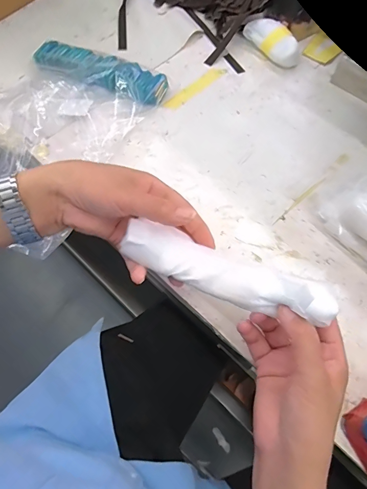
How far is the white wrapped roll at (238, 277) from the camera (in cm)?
31.0
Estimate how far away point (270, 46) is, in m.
0.592
